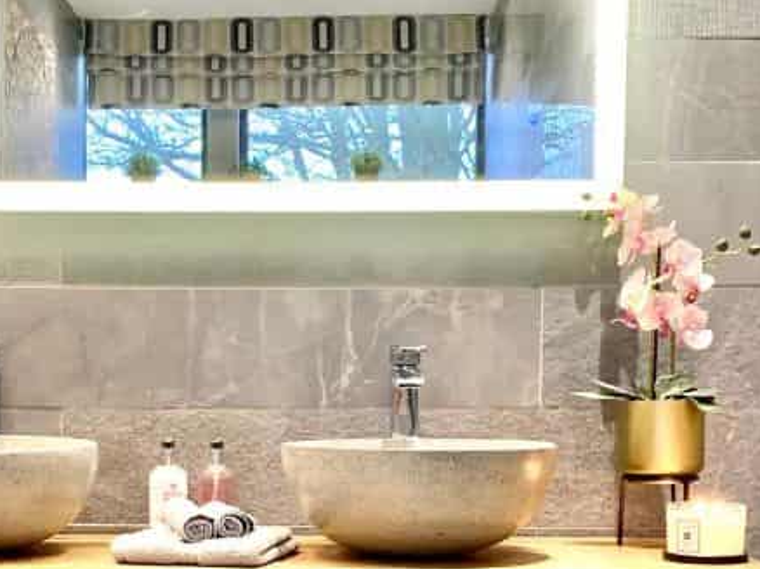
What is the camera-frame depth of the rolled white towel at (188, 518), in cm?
226.8
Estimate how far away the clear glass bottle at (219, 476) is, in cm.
258.2
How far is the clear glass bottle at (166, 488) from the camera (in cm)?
257.6
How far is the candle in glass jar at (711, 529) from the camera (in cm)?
225.2
